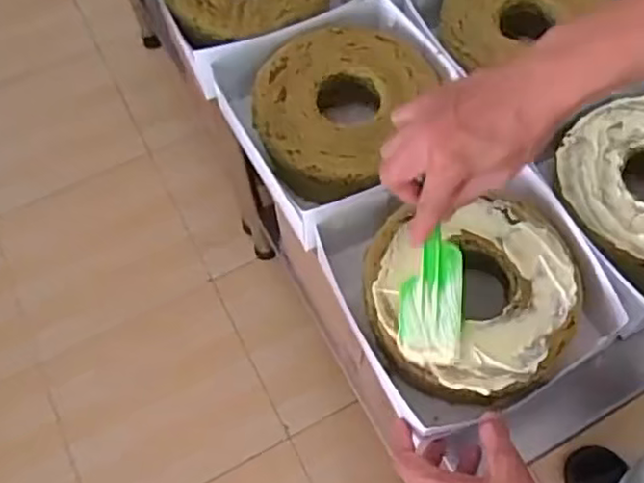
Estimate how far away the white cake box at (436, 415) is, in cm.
59.5
